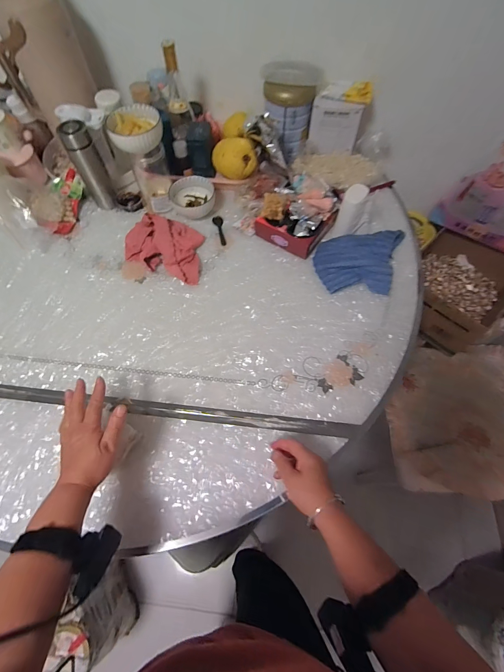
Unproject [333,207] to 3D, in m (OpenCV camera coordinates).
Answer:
(0.189, -0.297, 0.724)

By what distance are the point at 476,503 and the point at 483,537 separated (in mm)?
117

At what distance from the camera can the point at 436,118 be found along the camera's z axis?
1276 millimetres

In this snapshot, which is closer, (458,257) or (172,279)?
(172,279)

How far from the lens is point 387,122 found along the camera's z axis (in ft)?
4.44

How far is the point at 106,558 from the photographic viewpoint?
1.241 ft

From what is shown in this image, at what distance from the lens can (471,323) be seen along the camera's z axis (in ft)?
2.87

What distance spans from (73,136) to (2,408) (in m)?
0.58

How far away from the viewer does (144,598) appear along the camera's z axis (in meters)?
1.04

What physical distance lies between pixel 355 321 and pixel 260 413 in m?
0.28

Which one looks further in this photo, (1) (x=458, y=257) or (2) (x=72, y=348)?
(1) (x=458, y=257)

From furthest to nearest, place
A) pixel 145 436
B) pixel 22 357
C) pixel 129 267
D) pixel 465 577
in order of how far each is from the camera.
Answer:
1. pixel 465 577
2. pixel 129 267
3. pixel 22 357
4. pixel 145 436

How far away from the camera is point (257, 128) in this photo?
714 mm

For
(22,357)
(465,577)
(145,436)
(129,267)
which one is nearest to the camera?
(145,436)

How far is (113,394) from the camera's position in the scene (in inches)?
23.70

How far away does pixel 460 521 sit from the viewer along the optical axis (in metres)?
1.19

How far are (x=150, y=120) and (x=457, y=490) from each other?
1.20m

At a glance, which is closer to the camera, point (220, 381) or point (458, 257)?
point (220, 381)

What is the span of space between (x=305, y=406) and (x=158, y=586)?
945mm

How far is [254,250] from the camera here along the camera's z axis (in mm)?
763

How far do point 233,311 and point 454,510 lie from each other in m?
1.21

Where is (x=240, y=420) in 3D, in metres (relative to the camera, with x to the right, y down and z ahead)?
(-0.021, 0.157, 0.582)

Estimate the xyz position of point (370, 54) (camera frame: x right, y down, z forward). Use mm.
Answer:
(333, -793, 883)
